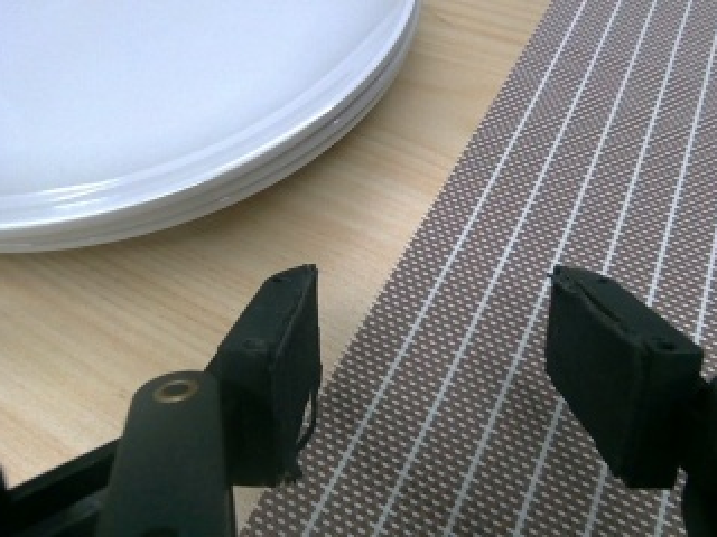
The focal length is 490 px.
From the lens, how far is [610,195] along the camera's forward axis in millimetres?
139

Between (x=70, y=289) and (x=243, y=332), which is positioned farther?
(x=70, y=289)

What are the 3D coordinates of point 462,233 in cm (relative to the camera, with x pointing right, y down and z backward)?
(2.9, -1.0, -13.5)

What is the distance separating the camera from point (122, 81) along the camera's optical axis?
174 millimetres

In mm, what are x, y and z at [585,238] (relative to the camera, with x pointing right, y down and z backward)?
(64, -8, -132)

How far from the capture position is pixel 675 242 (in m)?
0.129

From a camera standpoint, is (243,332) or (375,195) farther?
(375,195)

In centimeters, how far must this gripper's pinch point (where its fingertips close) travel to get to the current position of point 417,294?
1.5

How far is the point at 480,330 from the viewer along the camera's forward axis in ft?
0.394

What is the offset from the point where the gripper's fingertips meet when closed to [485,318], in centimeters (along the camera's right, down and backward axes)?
(1.6, 0.6, -1.0)

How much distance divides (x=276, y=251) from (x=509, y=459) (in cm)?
7.9

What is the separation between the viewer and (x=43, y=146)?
158mm

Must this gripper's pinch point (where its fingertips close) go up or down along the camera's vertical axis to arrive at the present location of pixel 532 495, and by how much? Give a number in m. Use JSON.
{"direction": "down", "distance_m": 0.041}

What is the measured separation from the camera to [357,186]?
0.147 meters

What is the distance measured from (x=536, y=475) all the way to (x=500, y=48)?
0.488 feet

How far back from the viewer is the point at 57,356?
0.125m

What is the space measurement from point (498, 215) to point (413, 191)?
0.085 feet

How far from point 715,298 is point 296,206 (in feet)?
0.381

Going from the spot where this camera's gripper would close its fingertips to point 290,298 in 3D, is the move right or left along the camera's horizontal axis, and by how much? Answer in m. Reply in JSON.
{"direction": "left", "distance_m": 0.028}

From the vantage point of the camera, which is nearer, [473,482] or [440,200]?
[473,482]

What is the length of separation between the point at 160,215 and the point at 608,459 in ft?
0.340

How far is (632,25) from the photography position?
181 millimetres

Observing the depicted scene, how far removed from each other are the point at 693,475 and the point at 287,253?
103 mm

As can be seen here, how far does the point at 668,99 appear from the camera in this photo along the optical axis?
6.24 inches

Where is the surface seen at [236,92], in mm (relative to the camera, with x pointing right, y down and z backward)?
(-41, -59, -167)

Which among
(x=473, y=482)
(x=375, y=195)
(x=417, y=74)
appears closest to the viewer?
(x=473, y=482)

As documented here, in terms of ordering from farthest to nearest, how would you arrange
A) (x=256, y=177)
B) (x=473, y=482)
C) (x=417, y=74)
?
(x=417, y=74)
(x=256, y=177)
(x=473, y=482)
